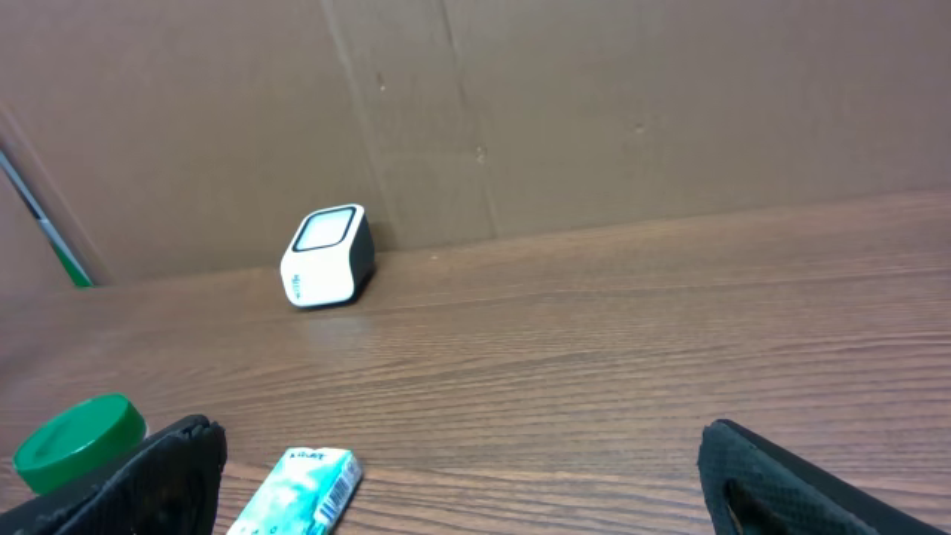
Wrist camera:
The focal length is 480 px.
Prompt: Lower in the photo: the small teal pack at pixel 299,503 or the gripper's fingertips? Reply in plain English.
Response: In the photo, the small teal pack at pixel 299,503 appears lower than the gripper's fingertips.

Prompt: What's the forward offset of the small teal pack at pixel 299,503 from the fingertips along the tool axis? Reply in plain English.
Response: Along where the gripper points, the separation between its tips and the small teal pack at pixel 299,503 is 5.2 inches.

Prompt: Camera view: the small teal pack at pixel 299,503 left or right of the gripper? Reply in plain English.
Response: To grasp the small teal pack at pixel 299,503, the jaws have to slide left.

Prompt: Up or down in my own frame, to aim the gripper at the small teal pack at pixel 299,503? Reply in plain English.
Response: In the gripper frame, pointing straight at the small teal pack at pixel 299,503 requires the gripper to move down.

